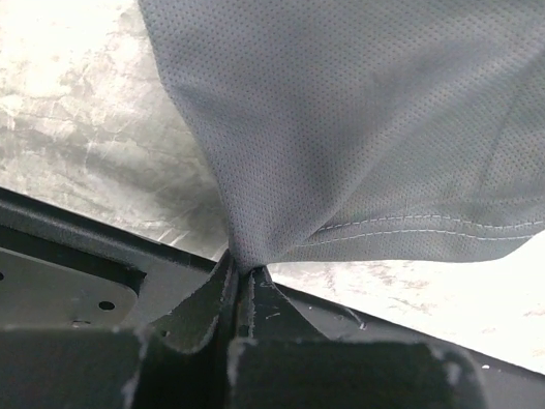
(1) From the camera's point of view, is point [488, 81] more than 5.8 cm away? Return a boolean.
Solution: true
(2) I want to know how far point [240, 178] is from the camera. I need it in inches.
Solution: Maybe 5.1 in.
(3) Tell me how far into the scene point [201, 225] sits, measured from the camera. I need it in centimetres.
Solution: Its depth is about 14.8 cm.
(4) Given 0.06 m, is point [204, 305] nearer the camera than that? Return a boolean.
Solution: false
